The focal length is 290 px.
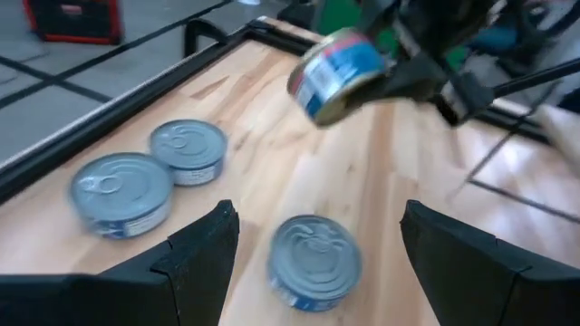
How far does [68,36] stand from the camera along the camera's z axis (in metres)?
2.07

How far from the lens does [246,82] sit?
54.6cm

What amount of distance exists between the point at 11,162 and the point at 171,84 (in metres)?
0.23

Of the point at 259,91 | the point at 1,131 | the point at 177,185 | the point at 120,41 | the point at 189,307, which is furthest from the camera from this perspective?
the point at 120,41

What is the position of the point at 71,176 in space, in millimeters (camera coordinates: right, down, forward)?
(-241, 11, 315)

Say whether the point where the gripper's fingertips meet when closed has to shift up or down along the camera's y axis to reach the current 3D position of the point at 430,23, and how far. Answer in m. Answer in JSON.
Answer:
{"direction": "up", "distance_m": 0.145}

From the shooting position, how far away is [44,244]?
0.847 ft

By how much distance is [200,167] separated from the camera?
0.33 metres

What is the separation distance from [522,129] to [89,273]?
0.82 m

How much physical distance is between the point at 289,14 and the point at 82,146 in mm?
2065

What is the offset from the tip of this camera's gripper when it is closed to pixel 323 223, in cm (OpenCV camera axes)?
(2.1, 4.0, 19.5)

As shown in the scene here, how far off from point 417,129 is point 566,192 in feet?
0.93

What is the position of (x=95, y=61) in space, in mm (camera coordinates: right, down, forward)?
(-1368, -726, 2012)

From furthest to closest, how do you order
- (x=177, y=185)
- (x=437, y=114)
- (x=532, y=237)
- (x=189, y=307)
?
1. (x=437, y=114)
2. (x=532, y=237)
3. (x=177, y=185)
4. (x=189, y=307)

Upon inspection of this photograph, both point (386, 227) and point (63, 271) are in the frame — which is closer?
point (63, 271)

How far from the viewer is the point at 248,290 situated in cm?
27.1

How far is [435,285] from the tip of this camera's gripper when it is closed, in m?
0.04

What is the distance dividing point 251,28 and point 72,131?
49.2 cm

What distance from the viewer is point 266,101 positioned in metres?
0.51

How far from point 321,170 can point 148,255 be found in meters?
0.36

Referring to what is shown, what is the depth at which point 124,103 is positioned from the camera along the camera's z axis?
1.307ft

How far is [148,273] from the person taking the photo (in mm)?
58

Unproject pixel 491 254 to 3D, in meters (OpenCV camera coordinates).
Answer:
(0.045, 0.020, 0.065)

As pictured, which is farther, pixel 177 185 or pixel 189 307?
pixel 177 185

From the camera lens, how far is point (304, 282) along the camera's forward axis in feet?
0.83

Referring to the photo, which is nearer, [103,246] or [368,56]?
[368,56]

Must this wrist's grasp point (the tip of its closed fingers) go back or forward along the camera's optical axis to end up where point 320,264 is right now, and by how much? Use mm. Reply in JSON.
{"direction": "forward", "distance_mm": 162}
